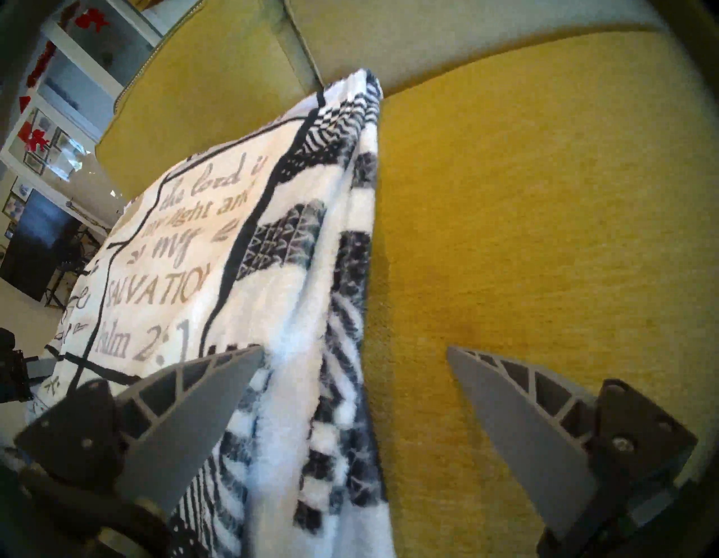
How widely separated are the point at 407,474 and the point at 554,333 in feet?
0.262

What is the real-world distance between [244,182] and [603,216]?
0.302 meters

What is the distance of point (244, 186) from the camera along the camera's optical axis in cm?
27.8

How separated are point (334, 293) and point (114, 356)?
9.50 inches

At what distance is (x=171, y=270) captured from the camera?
0.816ft

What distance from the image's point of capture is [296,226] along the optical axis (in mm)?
165

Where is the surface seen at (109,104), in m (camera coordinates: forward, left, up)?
(1.932, 2.225, 1.559)

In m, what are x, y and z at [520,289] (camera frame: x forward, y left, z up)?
(0.114, -0.073, -0.006)

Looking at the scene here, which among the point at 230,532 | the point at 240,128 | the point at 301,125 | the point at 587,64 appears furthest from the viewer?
the point at 240,128

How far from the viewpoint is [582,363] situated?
8.9 cm

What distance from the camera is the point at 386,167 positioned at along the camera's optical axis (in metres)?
0.206

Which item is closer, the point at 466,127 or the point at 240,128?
the point at 466,127

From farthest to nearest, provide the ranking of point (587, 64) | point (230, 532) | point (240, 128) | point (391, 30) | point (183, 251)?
point (240, 128) → point (391, 30) → point (183, 251) → point (587, 64) → point (230, 532)

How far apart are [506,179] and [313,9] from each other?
1.325 ft

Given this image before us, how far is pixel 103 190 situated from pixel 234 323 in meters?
3.729

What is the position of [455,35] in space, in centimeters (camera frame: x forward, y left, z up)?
(28.6, -12.4, 29.7)

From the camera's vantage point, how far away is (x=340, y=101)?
28.1 cm

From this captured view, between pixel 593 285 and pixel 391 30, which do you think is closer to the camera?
pixel 593 285

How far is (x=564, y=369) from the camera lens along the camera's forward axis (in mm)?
91

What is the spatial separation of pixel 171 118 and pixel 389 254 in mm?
539

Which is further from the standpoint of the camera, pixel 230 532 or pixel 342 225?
pixel 342 225

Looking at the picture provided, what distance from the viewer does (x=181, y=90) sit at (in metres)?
0.415

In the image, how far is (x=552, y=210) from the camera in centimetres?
12.3
